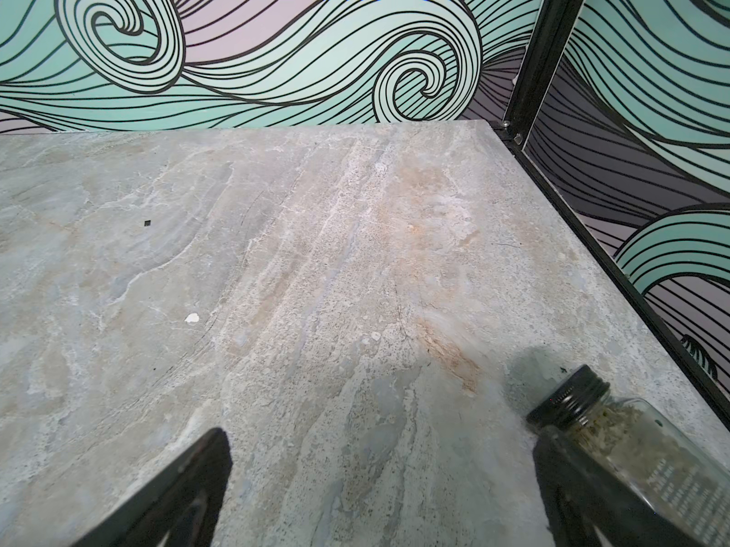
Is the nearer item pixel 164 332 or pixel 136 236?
pixel 164 332

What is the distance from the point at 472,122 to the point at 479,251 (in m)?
0.22

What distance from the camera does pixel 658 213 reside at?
27.1 cm

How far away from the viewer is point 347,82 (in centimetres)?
38.9

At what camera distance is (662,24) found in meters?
0.25

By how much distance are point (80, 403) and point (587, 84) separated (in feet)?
1.67

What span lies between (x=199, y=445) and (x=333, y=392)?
104mm

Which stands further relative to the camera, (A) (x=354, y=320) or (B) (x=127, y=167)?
(B) (x=127, y=167)

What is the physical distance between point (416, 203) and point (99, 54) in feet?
1.24

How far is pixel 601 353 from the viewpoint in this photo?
0.20 metres

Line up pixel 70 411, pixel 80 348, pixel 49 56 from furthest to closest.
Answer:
1. pixel 49 56
2. pixel 80 348
3. pixel 70 411

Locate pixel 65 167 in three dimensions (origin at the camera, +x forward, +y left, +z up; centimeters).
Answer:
(31.4, 29.1, 9.7)

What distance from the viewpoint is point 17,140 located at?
0.34m

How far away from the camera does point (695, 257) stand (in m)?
0.24

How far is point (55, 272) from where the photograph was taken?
0.23 metres

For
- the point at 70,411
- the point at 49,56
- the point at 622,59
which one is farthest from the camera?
the point at 49,56

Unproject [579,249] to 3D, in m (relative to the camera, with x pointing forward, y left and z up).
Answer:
(0.256, -0.185, 0.019)

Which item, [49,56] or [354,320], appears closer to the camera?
[354,320]

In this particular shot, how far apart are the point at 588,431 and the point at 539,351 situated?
6.8 cm

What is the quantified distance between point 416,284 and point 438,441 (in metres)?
0.10

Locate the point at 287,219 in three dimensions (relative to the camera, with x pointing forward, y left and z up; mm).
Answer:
(275, 67, 45)

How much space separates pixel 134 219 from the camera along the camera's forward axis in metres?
0.27

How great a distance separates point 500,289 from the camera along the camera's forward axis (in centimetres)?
23.0
